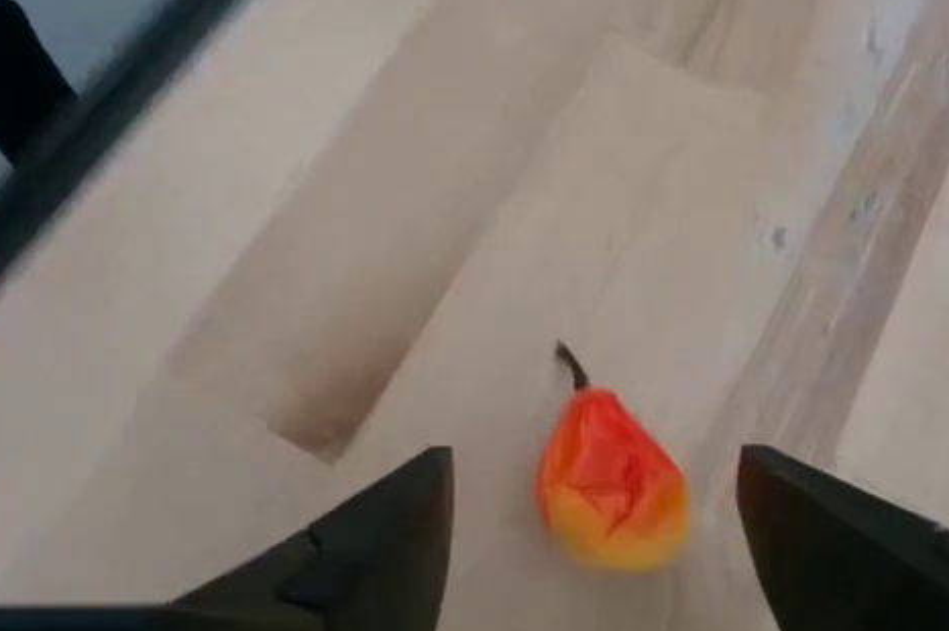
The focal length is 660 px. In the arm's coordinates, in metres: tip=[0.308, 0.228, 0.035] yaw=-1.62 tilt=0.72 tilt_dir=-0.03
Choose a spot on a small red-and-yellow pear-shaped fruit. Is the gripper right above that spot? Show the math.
Small red-and-yellow pear-shaped fruit: at (611, 481)
Spot straight below the gripper: (589, 487)
Error right in the picture: about 0.004 m
Error up in the picture: about 0.001 m
Picture right, in the arm's axes = (cos(yaw), sin(yaw)) = (cos(-1.62), sin(-1.62)) = (-0.049, -0.999)
Picture up, in the arm's axes = (-sin(yaw), cos(yaw)) = (0.999, -0.049)
Move = error right * picture right + error up * picture up = 0.004 * (-0.049, -0.999) + 0.001 * (0.999, -0.049) = (0.001, -0.004) m
Goal = tip + move = (0.308, 0.228) + (0.001, -0.004) = (0.309, 0.224) m
Distance to move = sqrt(0.001^2 + (-0.004)^2) = 0.004 m
Lined up (within 0.02 m)? 0.004 < 0.02, so yes
